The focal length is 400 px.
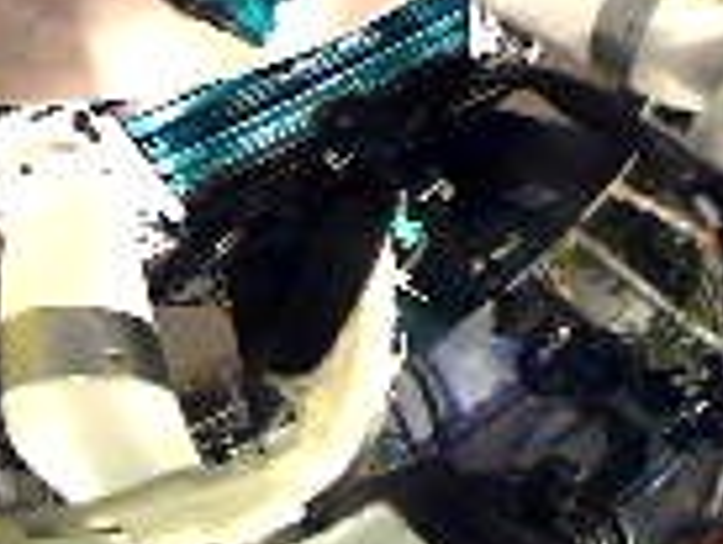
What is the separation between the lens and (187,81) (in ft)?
0.606

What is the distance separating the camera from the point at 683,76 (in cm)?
23.6

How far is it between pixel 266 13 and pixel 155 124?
0.156 m

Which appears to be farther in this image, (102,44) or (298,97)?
(298,97)

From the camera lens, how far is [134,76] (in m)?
0.168

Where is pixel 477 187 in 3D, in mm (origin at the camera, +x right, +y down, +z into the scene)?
(107, -70, 381)

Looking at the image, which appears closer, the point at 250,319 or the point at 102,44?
the point at 102,44

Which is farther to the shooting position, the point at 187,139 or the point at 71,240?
the point at 187,139

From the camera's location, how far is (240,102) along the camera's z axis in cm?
28.9

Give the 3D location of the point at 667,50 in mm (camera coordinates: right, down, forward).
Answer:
(230, -118, 230)

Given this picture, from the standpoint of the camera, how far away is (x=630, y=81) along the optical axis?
275 millimetres

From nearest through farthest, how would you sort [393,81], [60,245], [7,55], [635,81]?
[7,55], [60,245], [635,81], [393,81]

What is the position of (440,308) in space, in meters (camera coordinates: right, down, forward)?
(0.053, 0.028, 0.312)

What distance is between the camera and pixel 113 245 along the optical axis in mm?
251

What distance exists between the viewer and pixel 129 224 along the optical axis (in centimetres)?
27.8

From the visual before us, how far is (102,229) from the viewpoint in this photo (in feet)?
0.815

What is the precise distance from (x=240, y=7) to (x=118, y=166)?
7.10 inches

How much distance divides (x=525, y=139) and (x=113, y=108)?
0.374m

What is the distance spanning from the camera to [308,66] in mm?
292

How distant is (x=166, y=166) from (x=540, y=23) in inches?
13.51

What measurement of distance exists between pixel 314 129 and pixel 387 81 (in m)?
0.083

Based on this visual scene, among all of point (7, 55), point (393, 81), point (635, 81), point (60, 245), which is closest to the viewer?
point (7, 55)

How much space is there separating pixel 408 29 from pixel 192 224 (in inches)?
10.54
